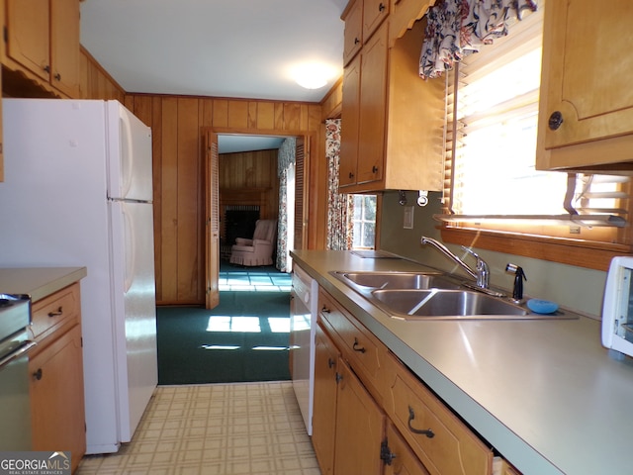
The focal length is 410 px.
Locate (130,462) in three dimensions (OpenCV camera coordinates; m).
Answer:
(-0.89, 1.07, 1.95)

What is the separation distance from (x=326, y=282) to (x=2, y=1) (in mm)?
1732

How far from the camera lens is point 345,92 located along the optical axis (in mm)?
2570

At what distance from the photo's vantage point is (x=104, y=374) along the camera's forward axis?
193 cm

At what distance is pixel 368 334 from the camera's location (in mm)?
1167

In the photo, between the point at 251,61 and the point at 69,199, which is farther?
the point at 251,61

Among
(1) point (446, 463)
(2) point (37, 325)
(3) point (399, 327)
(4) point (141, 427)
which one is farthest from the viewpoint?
(4) point (141, 427)

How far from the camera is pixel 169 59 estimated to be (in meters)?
3.59

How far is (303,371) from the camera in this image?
7.16 feet

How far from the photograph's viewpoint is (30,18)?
1.88 metres

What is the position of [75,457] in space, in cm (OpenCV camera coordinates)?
(-105, 96, 177)

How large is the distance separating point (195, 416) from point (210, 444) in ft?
1.04

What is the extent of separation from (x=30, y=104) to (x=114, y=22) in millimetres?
1465

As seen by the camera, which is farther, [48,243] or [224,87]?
[224,87]

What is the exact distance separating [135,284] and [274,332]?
6.41 feet

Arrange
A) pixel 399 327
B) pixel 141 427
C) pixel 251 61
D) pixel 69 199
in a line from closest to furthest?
pixel 399 327
pixel 69 199
pixel 141 427
pixel 251 61

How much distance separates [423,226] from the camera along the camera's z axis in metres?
2.22

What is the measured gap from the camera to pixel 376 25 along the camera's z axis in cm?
206

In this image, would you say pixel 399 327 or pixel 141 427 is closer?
pixel 399 327

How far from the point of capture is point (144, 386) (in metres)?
2.31

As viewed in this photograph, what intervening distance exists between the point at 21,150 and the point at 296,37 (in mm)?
2041

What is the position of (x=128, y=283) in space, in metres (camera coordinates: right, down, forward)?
(-0.91, 0.22, 1.96)

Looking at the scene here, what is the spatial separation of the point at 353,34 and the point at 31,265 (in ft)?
6.98
